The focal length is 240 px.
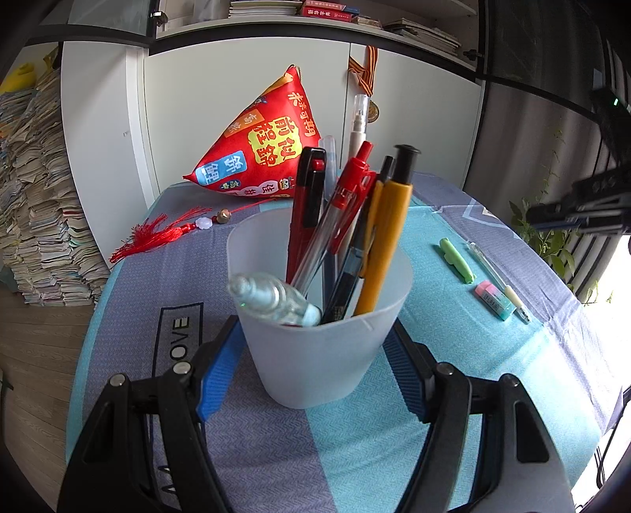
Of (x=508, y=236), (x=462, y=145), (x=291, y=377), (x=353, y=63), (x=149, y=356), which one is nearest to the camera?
(x=291, y=377)

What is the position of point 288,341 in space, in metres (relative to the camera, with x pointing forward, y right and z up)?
(0.071, -0.009, -0.026)

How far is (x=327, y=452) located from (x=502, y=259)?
30.7cm

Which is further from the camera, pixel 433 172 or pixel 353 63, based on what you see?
pixel 433 172

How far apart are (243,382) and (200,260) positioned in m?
0.14

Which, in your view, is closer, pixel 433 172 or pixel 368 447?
pixel 368 447

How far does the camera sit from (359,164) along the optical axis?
0.09m

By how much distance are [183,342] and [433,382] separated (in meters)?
0.16

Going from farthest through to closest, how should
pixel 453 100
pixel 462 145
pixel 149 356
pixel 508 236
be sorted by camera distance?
pixel 462 145 > pixel 453 100 > pixel 508 236 > pixel 149 356

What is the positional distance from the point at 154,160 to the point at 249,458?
2.198 feet

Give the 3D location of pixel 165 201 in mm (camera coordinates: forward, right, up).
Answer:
(323, -240, 90)

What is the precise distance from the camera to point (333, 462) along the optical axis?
9.7 cm

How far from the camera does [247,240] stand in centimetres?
10.5

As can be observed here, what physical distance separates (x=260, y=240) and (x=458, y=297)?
193 millimetres

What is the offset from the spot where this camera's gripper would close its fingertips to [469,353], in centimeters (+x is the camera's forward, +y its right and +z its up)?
(2.3, 12.1, -4.1)

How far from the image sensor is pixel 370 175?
0.306 ft

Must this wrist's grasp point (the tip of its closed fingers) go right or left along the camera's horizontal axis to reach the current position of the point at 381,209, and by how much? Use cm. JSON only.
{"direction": "right", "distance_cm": 2.2}

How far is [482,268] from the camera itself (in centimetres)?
23.9

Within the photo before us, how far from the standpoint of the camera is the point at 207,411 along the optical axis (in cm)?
6.3

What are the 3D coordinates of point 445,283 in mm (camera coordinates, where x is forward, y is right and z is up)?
(218, 130, -25)

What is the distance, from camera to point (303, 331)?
0.07 meters

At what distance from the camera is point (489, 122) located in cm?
63.9

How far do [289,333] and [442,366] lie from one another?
2.20 inches

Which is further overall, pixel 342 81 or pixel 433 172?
pixel 433 172

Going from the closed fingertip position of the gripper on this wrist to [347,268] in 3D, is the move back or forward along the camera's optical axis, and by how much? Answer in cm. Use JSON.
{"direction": "back", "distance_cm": 4.1}

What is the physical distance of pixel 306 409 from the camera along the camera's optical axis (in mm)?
124

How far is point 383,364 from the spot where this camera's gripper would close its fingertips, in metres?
0.06
